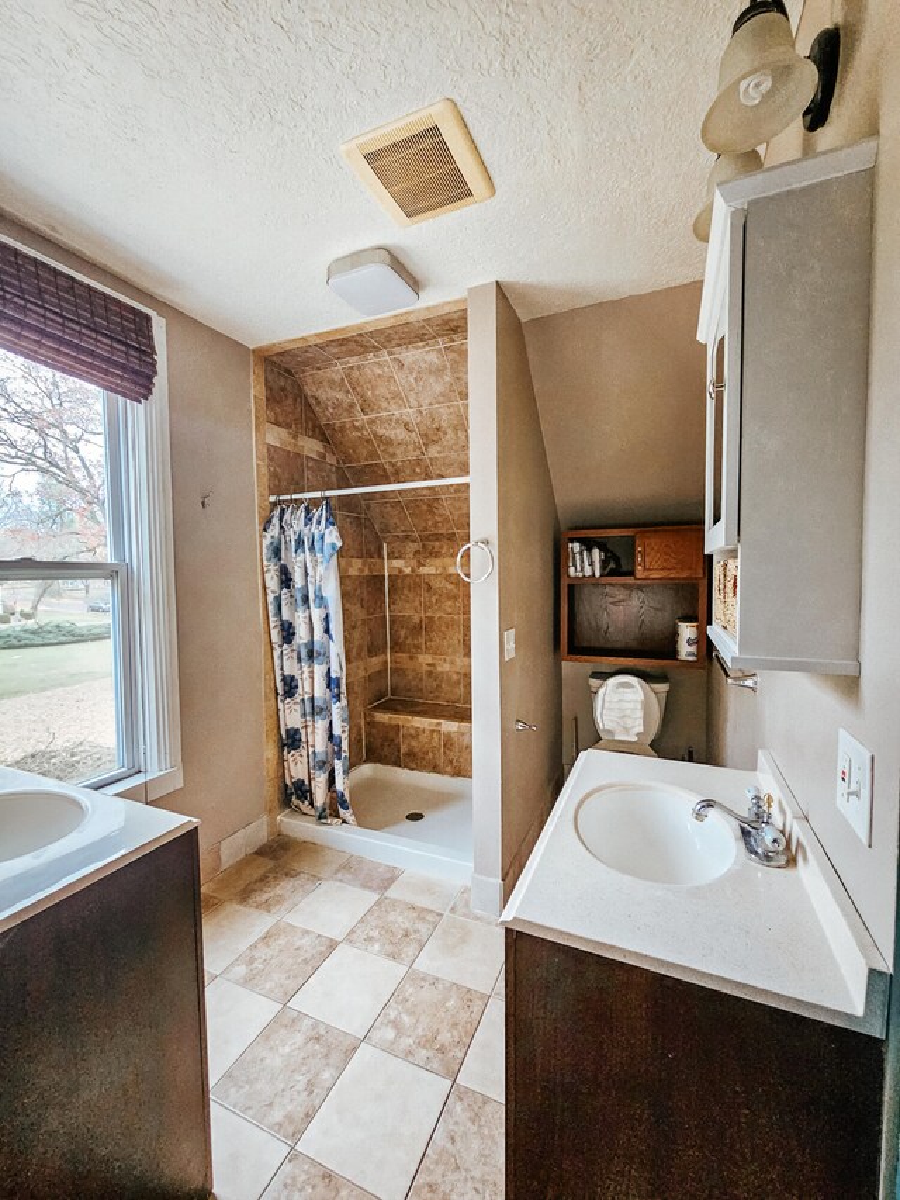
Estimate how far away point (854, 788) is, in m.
0.710
